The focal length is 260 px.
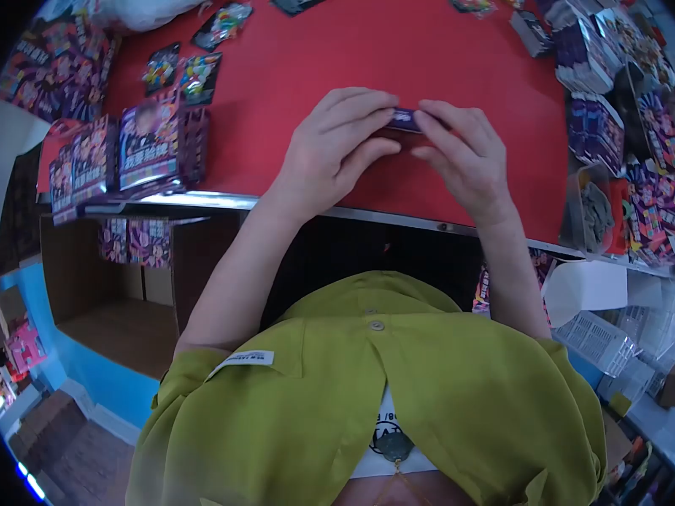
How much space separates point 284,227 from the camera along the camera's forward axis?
0.736 feet

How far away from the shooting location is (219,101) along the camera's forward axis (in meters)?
0.27

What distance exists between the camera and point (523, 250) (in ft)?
0.77

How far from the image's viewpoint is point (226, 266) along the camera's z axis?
253 millimetres

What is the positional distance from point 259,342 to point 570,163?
52.8cm

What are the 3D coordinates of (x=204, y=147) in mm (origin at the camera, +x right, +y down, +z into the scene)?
(-168, -130, 274)

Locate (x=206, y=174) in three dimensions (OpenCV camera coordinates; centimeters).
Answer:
(-17.1, -10.1, 29.5)

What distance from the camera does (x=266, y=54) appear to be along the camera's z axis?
0.26 metres

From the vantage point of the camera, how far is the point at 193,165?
265 mm

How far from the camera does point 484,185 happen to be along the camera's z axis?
18.8 cm

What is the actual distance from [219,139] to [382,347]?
299 millimetres

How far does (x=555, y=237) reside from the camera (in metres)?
0.30

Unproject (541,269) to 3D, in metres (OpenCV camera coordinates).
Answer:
(0.585, 0.049, 0.578)

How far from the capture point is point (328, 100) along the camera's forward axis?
0.598 ft
